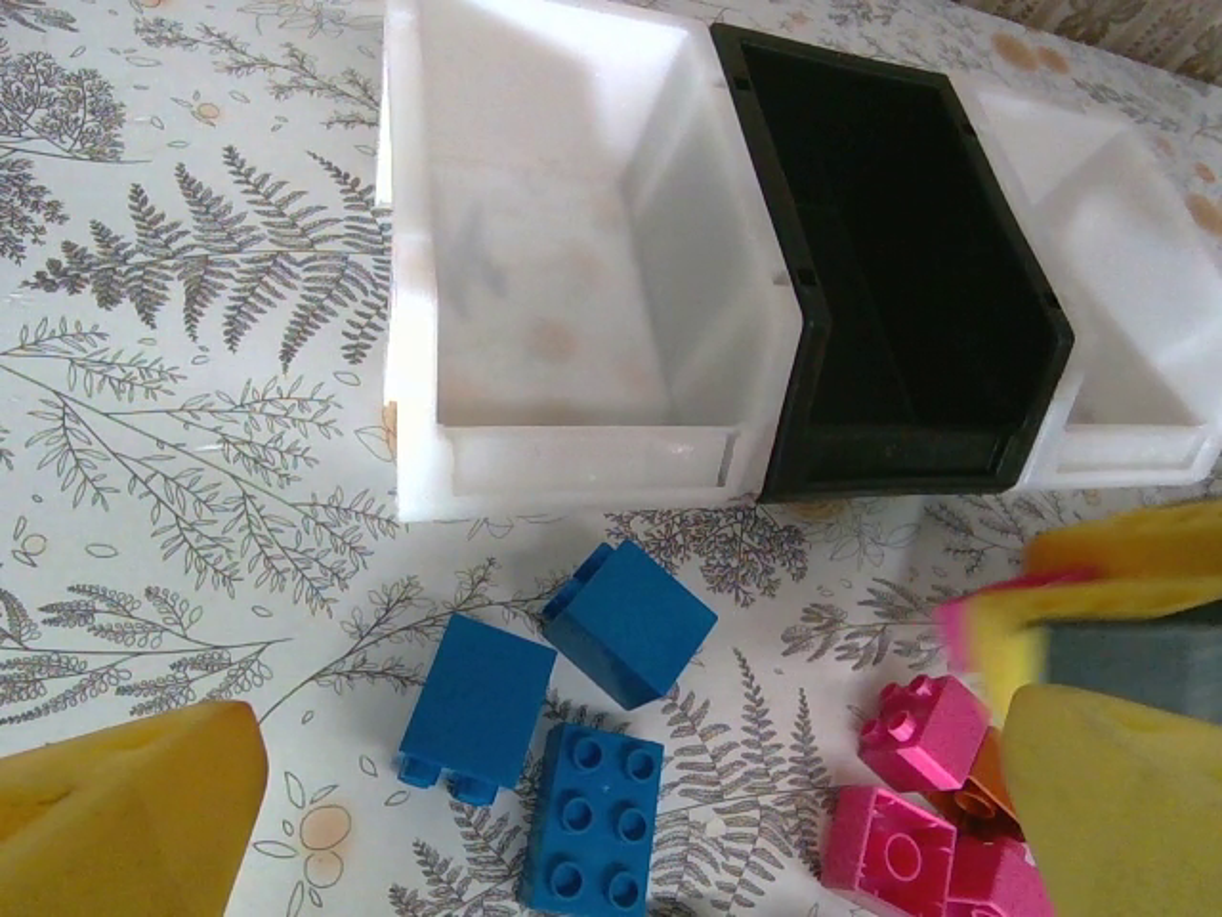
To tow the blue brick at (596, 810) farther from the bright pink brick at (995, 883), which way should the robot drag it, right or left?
left
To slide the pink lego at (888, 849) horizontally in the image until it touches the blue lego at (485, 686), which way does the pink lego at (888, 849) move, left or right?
left
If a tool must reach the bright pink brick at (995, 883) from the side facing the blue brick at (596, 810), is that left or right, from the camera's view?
left
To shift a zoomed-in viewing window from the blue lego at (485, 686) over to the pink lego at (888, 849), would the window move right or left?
right
